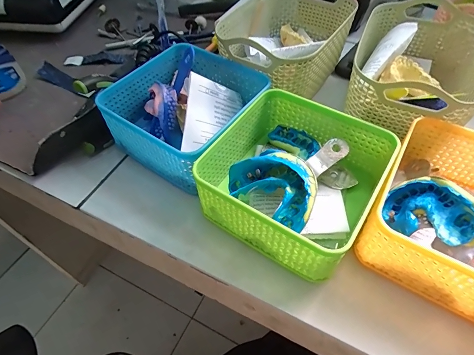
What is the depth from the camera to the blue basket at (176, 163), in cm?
32.4
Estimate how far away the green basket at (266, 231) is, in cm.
27.2
